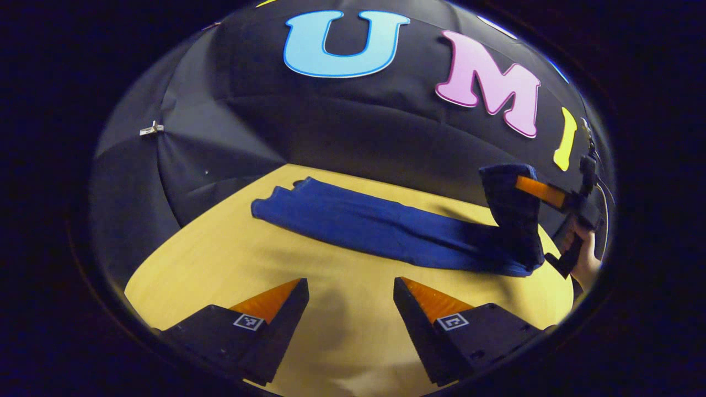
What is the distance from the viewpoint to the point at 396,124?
1.330 ft

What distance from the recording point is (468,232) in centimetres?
35.2

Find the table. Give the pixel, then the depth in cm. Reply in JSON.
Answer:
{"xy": [353, 331], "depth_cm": 16.2}

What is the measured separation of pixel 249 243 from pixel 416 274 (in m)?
0.293

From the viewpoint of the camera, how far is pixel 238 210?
1.123 ft

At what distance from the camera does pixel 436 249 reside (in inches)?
12.05

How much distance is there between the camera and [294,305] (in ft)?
0.344

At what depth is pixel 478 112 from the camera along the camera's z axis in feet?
1.012

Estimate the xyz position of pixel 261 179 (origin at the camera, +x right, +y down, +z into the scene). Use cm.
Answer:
(-28.3, -7.9, 49.5)

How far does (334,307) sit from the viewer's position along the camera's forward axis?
0.192m

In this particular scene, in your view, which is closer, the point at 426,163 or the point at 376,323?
the point at 376,323

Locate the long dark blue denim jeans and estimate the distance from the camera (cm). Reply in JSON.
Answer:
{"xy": [386, 229], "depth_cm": 34.7}

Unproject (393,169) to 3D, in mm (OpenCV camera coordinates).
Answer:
(123, -112, 512)

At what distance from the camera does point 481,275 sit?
25.2cm

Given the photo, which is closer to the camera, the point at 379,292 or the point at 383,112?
the point at 379,292

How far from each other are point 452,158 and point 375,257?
37.5 cm

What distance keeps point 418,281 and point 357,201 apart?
250 millimetres

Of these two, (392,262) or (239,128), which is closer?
(392,262)

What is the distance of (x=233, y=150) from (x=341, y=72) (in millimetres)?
451
